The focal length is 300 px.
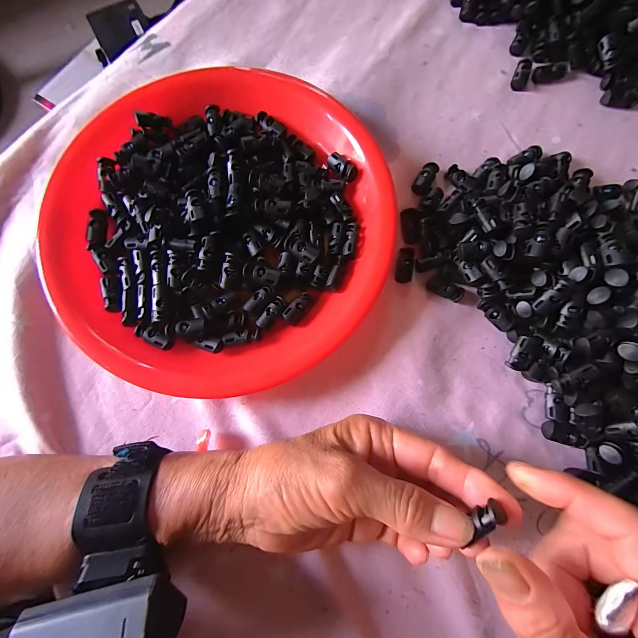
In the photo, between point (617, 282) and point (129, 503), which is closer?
point (129, 503)

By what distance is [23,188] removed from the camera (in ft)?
0.828

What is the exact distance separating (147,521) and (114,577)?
0.026 metres

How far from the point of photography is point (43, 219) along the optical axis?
222 millimetres

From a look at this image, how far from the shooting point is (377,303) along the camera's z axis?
0.740ft

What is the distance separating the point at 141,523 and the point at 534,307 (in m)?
0.277

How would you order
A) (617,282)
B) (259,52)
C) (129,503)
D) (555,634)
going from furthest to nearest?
(259,52)
(617,282)
(129,503)
(555,634)

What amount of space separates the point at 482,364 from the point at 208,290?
0.214m

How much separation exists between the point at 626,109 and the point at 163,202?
412 mm

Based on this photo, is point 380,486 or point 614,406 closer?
point 380,486

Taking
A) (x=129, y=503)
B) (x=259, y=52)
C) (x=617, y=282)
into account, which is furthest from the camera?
(x=259, y=52)

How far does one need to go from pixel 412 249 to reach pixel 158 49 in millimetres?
294

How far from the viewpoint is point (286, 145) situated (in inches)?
9.73

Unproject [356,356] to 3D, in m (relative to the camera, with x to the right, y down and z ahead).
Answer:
(0.029, 0.029, 0.227)

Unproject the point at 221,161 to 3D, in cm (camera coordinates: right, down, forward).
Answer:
(-7.6, -12.2, 23.1)

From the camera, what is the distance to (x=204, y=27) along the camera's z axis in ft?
0.919

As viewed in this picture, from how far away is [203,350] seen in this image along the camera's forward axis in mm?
219

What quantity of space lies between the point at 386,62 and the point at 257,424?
339 millimetres

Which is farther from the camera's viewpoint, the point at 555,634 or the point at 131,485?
the point at 131,485

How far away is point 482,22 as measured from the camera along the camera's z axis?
0.290 metres

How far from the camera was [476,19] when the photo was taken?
0.946 ft

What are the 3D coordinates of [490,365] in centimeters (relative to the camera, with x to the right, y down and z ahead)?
(13.1, 3.6, 22.7)

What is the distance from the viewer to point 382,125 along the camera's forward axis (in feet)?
0.865
